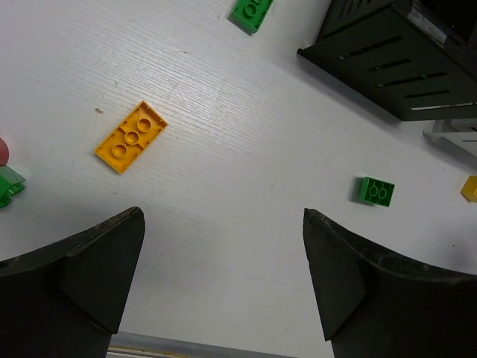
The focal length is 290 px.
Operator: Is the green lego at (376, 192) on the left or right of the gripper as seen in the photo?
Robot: Right
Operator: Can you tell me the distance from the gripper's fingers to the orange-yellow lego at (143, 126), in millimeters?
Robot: 162 millimeters
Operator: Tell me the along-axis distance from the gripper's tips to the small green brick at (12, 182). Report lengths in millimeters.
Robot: 65 millimeters
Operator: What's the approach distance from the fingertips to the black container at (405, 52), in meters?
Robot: 0.170 meters
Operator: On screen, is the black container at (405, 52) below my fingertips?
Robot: No
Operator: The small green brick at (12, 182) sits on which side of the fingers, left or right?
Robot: Left
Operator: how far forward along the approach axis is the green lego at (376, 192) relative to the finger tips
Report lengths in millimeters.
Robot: 147 millimeters
